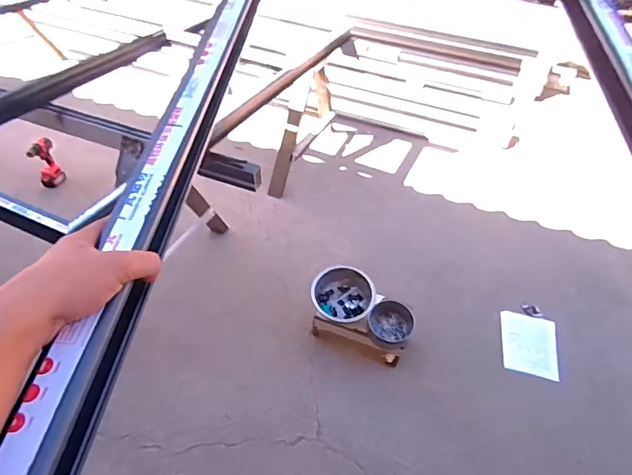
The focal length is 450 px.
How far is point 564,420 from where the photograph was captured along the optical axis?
1739 millimetres

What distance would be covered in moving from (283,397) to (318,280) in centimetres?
47.6

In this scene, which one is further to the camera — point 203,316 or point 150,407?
point 203,316

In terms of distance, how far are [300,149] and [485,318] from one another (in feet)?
4.925

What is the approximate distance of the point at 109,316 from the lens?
36.1cm

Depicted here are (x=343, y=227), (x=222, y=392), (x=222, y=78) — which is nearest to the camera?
(x=222, y=78)

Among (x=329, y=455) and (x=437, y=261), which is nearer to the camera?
(x=329, y=455)

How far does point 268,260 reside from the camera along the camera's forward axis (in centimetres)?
243.2

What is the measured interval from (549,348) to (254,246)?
1.543 m

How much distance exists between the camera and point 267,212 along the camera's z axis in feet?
8.798

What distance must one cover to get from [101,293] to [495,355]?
1894 millimetres

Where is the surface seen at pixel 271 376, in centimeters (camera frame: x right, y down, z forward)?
(-17.6, 55.0, 180.0)

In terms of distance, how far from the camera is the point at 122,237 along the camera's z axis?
1.339 ft

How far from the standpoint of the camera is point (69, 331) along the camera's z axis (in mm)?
351

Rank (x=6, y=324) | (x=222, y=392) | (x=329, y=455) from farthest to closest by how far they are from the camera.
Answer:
(x=222, y=392) > (x=329, y=455) > (x=6, y=324)

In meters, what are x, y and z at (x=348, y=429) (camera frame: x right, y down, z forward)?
(0.119, 0.714, 1.684)

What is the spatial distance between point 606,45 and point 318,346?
60.97 inches

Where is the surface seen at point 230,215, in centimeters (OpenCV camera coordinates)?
(-49.0, -12.3, 258.9)

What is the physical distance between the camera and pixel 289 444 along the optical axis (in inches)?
64.12

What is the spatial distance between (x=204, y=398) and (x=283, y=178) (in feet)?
4.528

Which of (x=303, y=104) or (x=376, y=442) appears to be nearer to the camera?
(x=376, y=442)

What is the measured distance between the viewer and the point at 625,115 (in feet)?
1.938

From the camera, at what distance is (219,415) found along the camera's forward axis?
1.685 meters
